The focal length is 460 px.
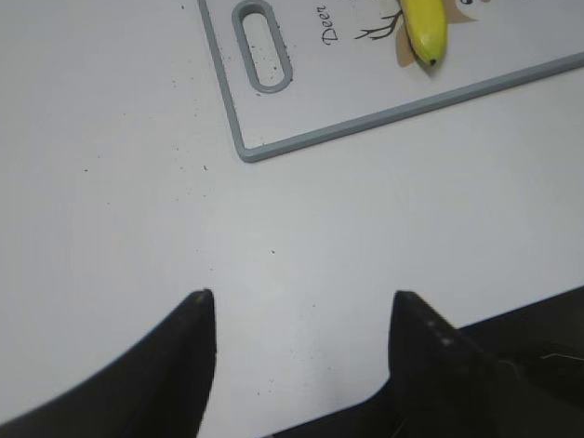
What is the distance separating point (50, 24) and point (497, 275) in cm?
47.3

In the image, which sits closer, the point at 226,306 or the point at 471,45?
the point at 226,306

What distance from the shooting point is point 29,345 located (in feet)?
1.129

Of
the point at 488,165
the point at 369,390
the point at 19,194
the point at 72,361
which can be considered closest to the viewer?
the point at 369,390

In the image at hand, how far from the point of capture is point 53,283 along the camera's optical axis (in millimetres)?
360

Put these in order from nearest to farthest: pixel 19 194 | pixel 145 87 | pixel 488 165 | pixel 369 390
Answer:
pixel 369 390 < pixel 488 165 < pixel 19 194 < pixel 145 87

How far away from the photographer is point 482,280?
1.092 ft

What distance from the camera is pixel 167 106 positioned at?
1.343 feet

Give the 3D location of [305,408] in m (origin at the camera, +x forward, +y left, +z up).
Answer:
(0.313, -0.009, -0.127)

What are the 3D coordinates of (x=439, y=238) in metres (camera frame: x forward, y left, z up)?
(0.346, -0.111, -0.015)

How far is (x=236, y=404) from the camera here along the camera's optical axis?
317 mm

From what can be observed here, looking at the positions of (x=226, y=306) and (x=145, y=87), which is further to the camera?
(x=145, y=87)

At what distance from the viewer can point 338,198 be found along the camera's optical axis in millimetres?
364

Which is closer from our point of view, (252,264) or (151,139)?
(252,264)

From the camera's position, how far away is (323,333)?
329 mm

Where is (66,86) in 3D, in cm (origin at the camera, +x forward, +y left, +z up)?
(42.7, 21.1, 12.4)

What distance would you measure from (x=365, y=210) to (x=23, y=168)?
29.7cm

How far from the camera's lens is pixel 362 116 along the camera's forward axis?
380 millimetres

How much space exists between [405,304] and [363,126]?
0.290 m

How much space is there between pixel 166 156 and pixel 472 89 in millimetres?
264

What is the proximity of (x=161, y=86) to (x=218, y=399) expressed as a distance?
0.899 feet

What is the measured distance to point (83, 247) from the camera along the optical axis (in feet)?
1.208

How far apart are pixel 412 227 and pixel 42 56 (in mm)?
385
